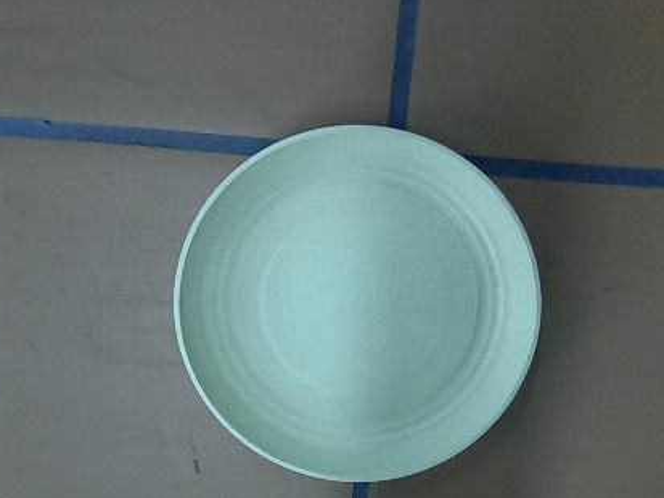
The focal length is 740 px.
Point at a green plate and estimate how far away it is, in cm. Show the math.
Location: (357, 301)
Edge pixels: (174, 304), (541, 304)
Span in pixels = 541 − 174 = 367 px
Actual span ≈ 20.0 cm
Depth = focal length × actual span ÷ span in pixels = 740 × 20.0 ÷ 367 = 40.3 cm
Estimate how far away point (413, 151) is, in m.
0.389
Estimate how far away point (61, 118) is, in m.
0.407
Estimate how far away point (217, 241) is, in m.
0.411
